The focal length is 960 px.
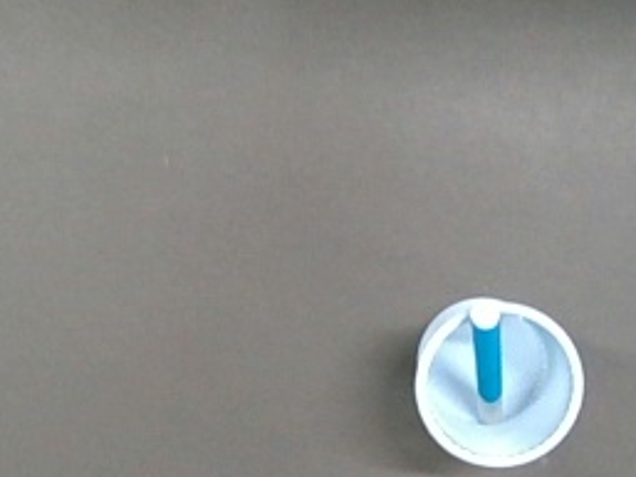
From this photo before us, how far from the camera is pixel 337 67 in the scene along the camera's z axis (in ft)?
2.020

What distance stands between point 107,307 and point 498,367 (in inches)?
9.89

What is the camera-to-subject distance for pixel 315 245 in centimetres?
61.4

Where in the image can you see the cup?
(535, 406)

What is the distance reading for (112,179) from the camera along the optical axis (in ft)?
2.034

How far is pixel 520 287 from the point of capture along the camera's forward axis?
0.609 meters

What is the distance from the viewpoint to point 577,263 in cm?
60.8

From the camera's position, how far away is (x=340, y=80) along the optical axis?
2.020 ft

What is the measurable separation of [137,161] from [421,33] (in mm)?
196

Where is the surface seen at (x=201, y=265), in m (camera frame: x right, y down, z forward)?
(-0.075, 0.018, 0.617)

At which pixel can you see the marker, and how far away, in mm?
(491,359), 559 mm

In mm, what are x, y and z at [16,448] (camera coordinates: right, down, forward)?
(-200, 139, 620)

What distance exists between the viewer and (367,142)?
614 millimetres

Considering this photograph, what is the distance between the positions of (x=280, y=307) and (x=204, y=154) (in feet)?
0.357

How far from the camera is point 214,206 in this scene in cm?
61.7

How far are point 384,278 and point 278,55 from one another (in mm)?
155
